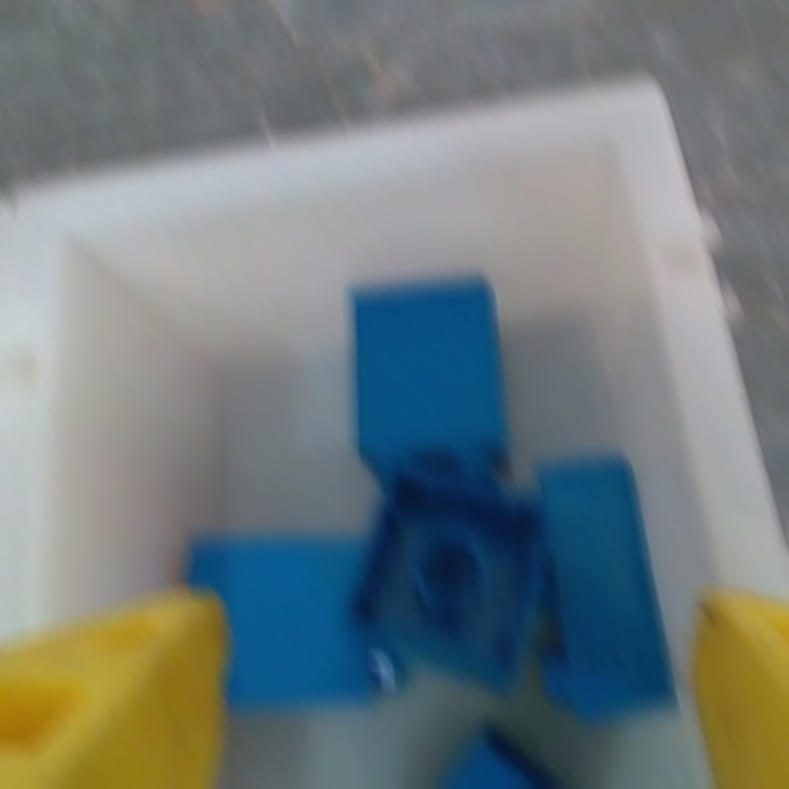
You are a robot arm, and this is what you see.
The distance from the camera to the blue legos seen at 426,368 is 6.8 inches.
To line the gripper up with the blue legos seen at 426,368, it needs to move 0.3 inches to the left.
